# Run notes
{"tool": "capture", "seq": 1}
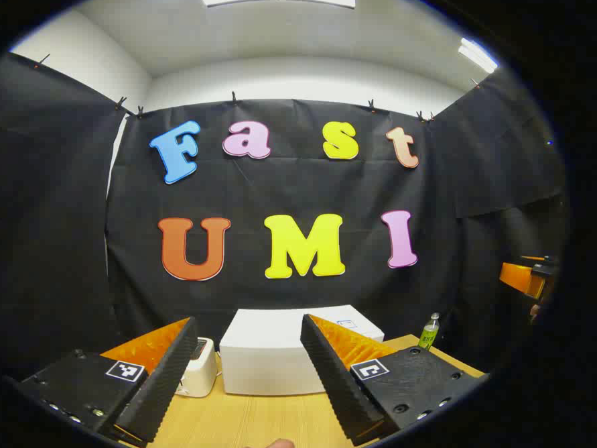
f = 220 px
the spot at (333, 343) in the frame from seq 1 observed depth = 111 millimeters
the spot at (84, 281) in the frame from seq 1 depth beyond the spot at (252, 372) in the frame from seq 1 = 126 millimeters
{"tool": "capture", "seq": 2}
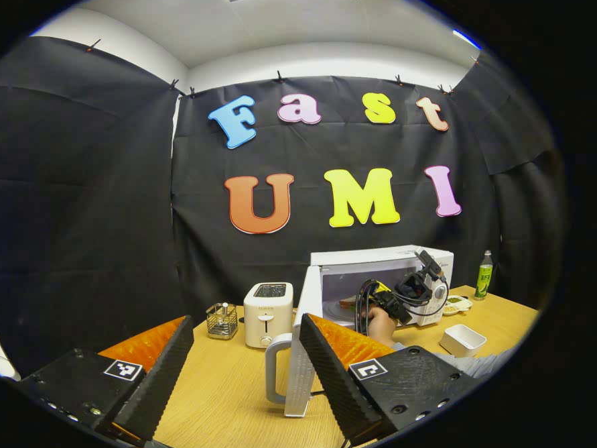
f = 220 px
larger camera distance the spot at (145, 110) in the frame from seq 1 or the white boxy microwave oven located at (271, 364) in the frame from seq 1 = the spot at (145, 110) in the frame from seq 1
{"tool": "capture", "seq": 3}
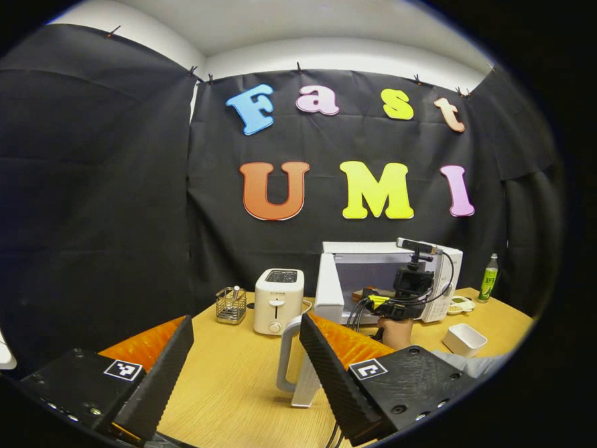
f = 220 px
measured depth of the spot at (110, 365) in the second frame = 43 millimeters
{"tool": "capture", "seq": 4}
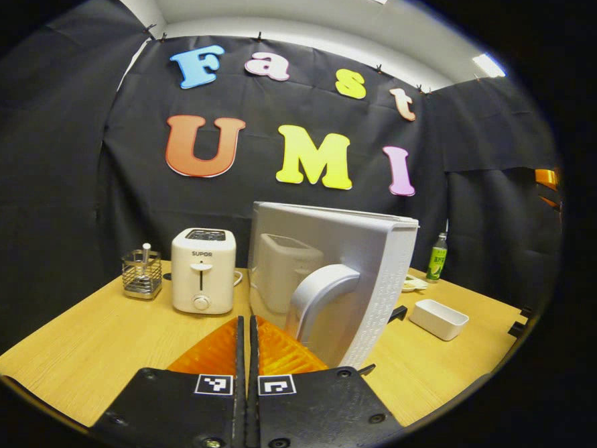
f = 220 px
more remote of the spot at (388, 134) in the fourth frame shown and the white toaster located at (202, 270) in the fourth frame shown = the spot at (388, 134) in the fourth frame shown
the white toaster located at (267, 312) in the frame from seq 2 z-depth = 451 millimeters
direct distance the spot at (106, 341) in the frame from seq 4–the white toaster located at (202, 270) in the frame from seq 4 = 222 millimeters
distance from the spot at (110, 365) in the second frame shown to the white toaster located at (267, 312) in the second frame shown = 438 millimeters
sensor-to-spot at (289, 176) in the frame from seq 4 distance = 833 millimeters
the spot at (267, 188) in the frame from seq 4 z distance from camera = 803 millimeters
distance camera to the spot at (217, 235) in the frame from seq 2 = 886 millimeters
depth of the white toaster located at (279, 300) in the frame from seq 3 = 465 millimeters
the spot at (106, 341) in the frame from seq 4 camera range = 175 millimeters
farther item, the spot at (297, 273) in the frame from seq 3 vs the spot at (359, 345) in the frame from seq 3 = the spot at (297, 273) in the frame from seq 3
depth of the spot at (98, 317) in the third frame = 422 millimeters
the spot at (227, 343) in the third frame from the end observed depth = 471 millimeters
